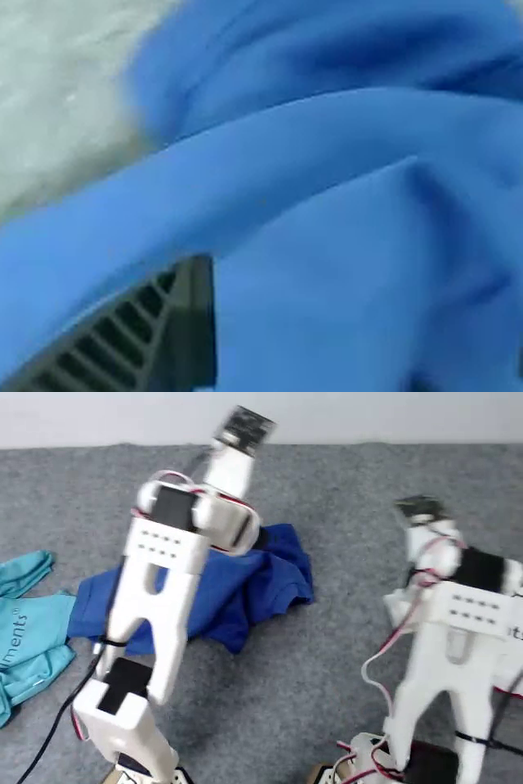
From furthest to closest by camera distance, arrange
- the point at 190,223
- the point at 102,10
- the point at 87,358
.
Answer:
the point at 102,10 > the point at 190,223 > the point at 87,358

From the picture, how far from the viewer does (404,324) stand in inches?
10.14

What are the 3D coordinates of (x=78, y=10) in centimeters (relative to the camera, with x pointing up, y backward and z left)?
(6.4, -28.9, 6.3)

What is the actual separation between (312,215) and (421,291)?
4.0 cm

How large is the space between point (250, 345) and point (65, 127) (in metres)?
0.097

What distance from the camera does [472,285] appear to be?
0.865 feet

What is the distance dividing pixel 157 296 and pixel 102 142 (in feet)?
0.554

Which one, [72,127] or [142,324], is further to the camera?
[72,127]

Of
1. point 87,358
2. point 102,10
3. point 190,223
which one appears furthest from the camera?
point 102,10

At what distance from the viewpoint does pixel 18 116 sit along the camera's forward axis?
0.289 m

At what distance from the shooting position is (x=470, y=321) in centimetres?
26.5

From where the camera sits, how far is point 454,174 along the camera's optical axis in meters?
0.257

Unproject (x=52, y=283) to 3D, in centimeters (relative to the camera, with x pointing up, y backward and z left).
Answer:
(-2.8, -27.2, 6.6)

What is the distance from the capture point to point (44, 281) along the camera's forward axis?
0.273 meters

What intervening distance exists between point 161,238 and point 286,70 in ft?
0.223

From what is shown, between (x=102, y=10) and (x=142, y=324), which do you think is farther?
(x=102, y=10)

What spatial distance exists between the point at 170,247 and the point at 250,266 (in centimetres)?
2.5

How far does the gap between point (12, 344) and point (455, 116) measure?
15.6 centimetres

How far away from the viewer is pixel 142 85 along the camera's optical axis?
0.933ft

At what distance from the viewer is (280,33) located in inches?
10.92

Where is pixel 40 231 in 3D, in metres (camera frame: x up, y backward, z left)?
(-0.011, -0.274, 0.071)

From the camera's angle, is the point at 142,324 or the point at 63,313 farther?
the point at 63,313

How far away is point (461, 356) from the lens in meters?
0.267
